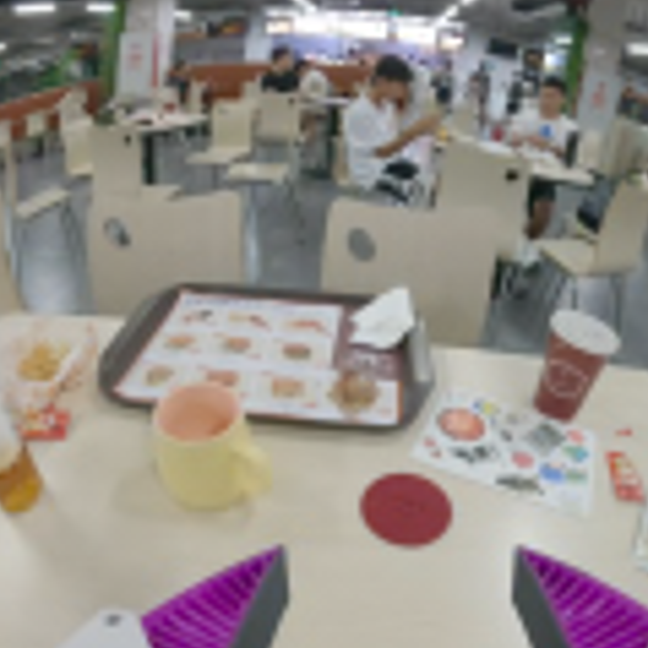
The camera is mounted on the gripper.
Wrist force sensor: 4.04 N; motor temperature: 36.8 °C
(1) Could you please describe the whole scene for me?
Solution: The photo shows a pale table in a busy dining area, with a tray, a mug, a paper cup, a round coaster, a sheet of stickers or pictures and some food on it. Several people are sitting at other tables in the background among pale chairs. Two purple and grey gripper fingers reach in from the bottom of the view.
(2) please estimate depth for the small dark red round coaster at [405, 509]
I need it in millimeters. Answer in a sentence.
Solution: Looking through the camera, the small dark red round coaster at [405, 509] is about 431 mm away.
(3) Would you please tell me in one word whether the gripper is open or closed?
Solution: Open
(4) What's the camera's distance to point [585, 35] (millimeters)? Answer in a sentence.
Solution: Point [585, 35] sits 5341 mm from the camera.
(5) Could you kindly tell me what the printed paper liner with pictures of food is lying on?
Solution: The dark tray
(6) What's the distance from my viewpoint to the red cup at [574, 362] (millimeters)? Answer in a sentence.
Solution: The camera is separated from the red cup at [574, 362] by 498 mm.
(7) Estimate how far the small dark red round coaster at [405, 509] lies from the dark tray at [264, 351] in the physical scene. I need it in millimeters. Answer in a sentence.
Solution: distance from the dark tray at [264, 351] to the small dark red round coaster at [405, 509] is roughly 299 mm
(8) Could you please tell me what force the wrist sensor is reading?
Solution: 4.04 N
